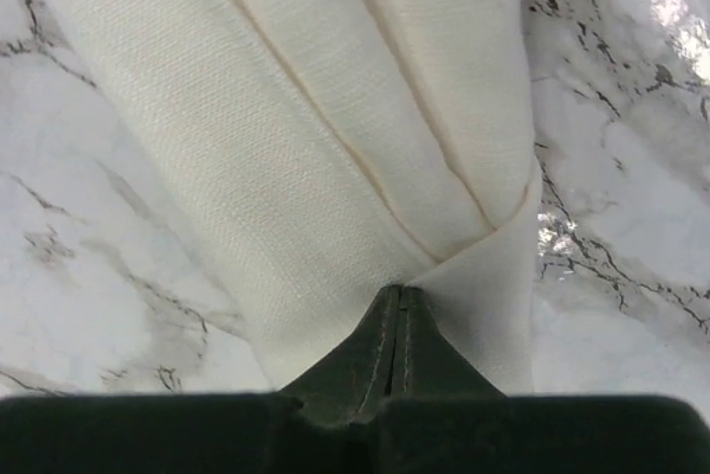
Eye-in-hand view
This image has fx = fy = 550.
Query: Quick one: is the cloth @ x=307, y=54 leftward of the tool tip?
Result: Yes.
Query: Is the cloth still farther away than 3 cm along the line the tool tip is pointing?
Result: No.
